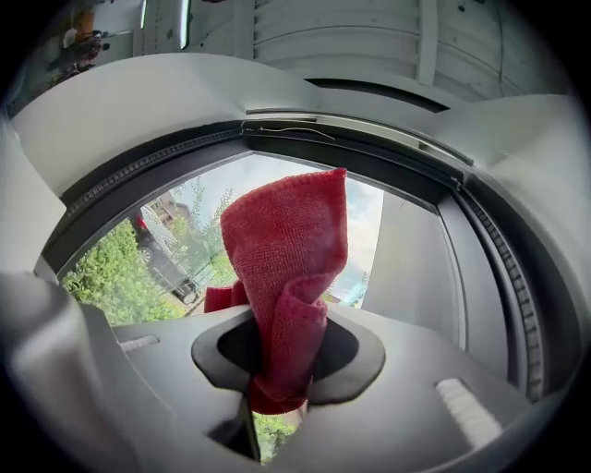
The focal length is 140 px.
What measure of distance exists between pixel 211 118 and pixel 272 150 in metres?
0.226

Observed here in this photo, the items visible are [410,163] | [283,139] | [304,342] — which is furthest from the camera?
[283,139]

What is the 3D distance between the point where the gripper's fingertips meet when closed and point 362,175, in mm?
370

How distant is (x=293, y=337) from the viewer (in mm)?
60

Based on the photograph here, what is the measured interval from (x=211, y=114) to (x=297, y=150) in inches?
11.88

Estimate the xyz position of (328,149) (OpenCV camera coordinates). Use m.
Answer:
(0.089, -0.229, 0.338)

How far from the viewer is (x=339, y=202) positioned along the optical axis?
2.93 inches

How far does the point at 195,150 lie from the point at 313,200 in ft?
1.464

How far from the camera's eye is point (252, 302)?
0.069 meters

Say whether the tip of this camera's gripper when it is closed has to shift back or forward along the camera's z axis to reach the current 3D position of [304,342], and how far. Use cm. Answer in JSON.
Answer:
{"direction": "back", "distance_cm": 4.5}

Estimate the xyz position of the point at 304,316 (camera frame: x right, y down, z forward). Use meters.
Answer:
(0.004, 0.039, 0.060)

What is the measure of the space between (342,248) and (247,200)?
2.27 inches

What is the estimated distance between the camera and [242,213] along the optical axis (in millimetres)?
71

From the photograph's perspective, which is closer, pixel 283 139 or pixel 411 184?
pixel 411 184

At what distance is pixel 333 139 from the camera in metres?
0.326

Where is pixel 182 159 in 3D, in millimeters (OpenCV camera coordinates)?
(-302, -201, 289)

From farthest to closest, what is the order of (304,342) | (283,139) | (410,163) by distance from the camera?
(283,139) > (410,163) > (304,342)

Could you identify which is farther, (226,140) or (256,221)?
(226,140)

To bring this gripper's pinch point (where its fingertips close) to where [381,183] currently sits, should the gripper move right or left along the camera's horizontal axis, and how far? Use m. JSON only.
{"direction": "right", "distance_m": 0.240}

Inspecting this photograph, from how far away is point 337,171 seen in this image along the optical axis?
0.238 ft

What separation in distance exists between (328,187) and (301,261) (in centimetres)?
4.2

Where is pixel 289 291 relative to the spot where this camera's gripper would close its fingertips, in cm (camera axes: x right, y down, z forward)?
(0.4, -2.6, -4.3)

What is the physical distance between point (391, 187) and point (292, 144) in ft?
1.017

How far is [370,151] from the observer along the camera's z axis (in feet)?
0.968

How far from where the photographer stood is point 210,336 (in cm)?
4.7

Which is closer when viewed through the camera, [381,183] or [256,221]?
[256,221]

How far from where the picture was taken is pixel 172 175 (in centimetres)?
28.3
